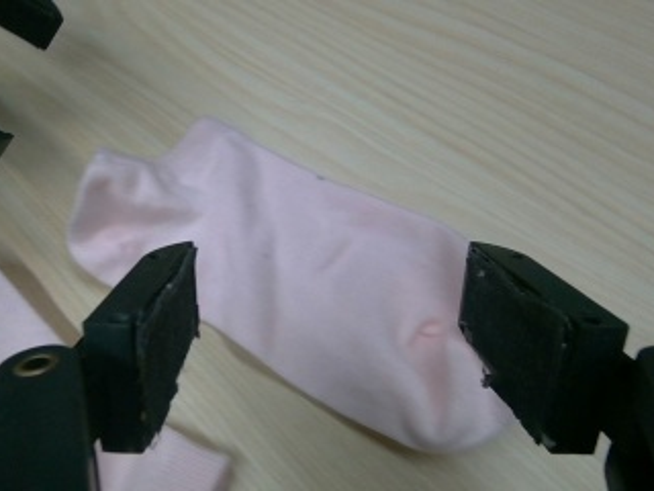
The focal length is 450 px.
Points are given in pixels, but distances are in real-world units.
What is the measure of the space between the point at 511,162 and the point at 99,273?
0.598ft

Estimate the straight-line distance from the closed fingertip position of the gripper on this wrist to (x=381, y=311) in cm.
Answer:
6.5

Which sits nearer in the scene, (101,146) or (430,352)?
(430,352)

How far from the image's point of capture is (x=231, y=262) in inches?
7.03

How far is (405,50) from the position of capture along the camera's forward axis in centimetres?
22.9

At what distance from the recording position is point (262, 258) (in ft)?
0.590

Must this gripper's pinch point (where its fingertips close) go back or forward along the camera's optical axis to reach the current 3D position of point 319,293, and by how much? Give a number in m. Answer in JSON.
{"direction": "forward", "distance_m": 0.061}

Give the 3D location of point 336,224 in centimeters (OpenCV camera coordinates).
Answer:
(0.3, -0.9, 18.7)

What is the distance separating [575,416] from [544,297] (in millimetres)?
18

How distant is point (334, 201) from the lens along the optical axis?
7.52 inches

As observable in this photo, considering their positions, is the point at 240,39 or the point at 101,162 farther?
the point at 240,39

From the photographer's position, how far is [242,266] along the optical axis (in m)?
0.178

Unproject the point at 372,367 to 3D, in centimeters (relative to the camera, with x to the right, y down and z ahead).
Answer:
(1.6, 4.4, 16.2)

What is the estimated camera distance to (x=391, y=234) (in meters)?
0.184

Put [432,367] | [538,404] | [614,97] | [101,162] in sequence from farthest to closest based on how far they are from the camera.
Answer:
[614,97] > [101,162] > [432,367] > [538,404]

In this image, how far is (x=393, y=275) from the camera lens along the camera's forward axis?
0.582 ft

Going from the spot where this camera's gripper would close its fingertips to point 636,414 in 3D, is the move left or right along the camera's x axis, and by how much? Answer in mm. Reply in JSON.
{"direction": "right", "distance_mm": 43}

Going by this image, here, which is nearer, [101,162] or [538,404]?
[538,404]

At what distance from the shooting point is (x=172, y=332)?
0.256 ft

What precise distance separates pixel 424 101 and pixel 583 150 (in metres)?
0.072

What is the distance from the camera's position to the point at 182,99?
21.6 centimetres

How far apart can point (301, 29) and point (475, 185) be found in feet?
0.409

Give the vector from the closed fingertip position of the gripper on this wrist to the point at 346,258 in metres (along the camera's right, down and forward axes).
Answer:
(0.008, -0.001, 0.067)

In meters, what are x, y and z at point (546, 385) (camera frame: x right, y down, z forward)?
(0.034, 0.022, 0.073)

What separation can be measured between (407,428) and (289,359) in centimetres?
4.7

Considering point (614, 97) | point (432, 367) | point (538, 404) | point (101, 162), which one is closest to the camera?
point (538, 404)

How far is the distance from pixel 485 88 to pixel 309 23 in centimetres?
9.8
